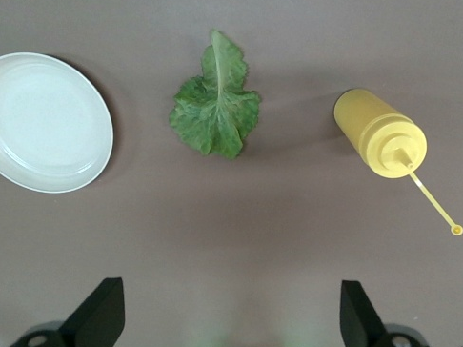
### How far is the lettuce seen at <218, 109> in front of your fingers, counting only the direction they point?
About 13.8 in

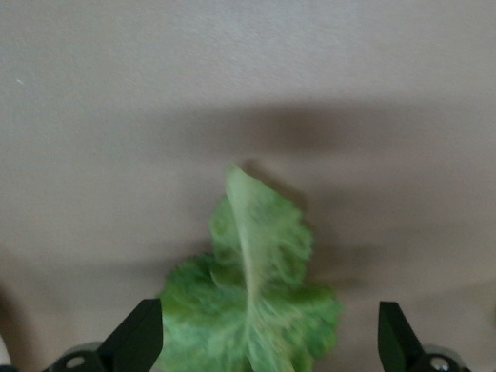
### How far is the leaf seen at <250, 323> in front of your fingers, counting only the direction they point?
About 2.1 in

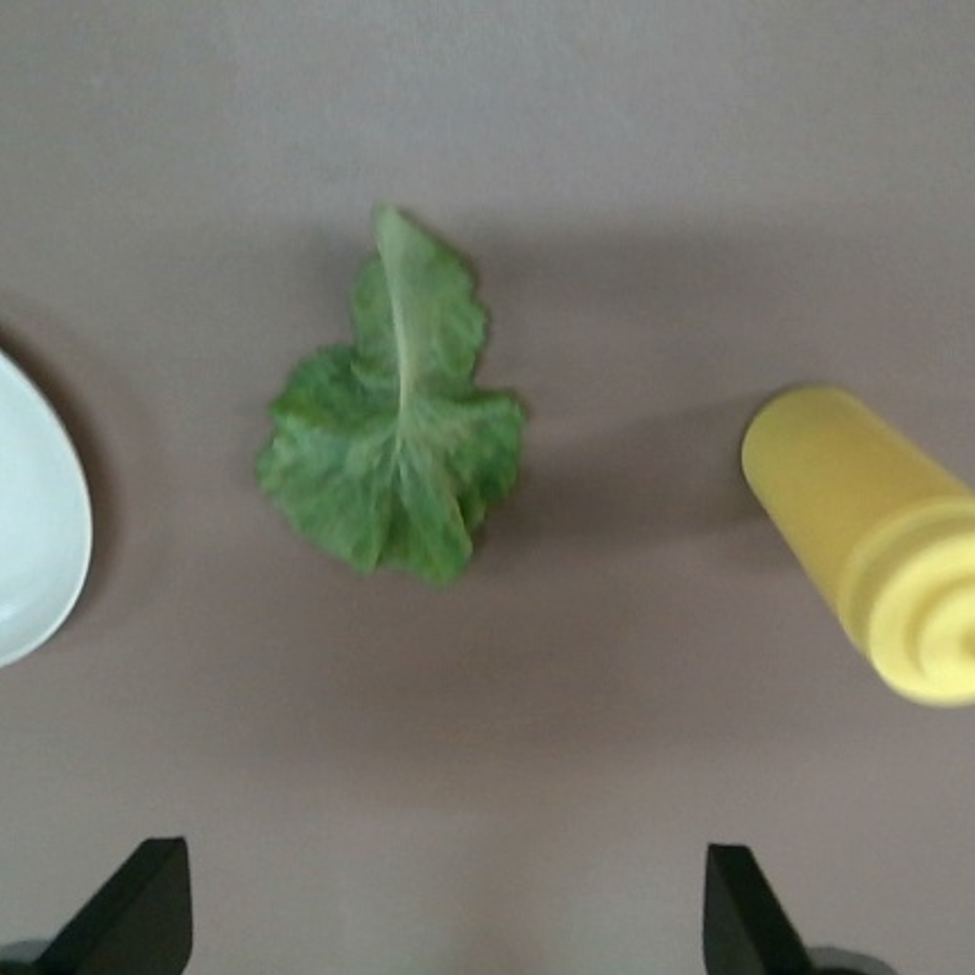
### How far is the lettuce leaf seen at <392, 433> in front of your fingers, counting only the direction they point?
About 9.7 in

